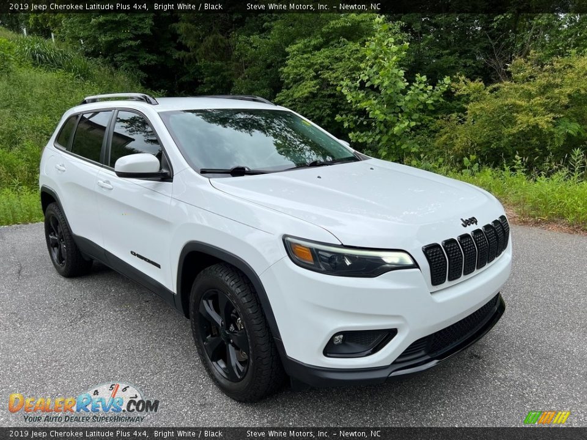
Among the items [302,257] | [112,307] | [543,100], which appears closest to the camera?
[302,257]

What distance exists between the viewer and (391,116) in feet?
24.9

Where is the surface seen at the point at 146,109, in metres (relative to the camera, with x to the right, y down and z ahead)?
(-1.09, -0.82, 3.29)

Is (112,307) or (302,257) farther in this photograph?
(112,307)

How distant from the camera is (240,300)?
228 cm

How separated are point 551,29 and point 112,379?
18.0 meters

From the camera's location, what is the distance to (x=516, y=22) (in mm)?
18031

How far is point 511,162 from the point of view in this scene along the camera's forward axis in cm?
966

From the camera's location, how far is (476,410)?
2445 mm

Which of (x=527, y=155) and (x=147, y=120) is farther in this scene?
(x=527, y=155)

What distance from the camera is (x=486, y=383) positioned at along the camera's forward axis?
8.76 ft

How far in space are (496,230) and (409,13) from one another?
61.1 feet

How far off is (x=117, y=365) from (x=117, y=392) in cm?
29

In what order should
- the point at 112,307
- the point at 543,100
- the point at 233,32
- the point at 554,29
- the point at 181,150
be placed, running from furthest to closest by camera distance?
the point at 233,32
the point at 554,29
the point at 543,100
the point at 112,307
the point at 181,150

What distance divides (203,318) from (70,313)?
167cm

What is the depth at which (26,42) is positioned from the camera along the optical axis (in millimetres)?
19641

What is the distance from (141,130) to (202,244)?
49.6 inches

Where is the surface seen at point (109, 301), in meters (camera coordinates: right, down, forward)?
(-1.62, 0.72, 3.89)

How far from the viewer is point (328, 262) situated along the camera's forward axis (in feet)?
6.68

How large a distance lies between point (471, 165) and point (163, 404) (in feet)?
28.9

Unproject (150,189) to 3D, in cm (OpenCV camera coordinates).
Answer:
(-95, -20, 293)

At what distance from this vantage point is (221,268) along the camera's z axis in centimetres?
245

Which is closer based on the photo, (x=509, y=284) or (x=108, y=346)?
(x=108, y=346)
